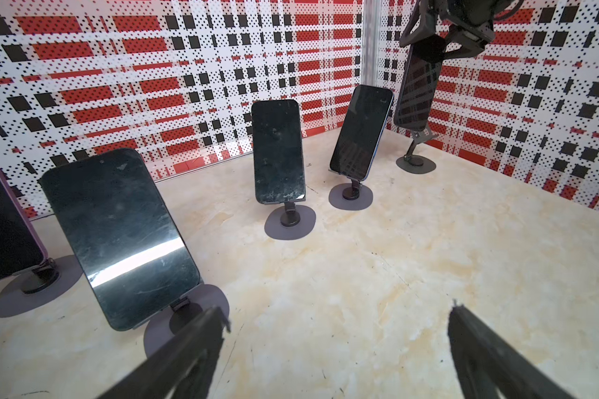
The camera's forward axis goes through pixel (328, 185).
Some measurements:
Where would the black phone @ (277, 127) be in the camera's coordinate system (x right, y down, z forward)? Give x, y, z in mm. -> [-86, -82, 355]
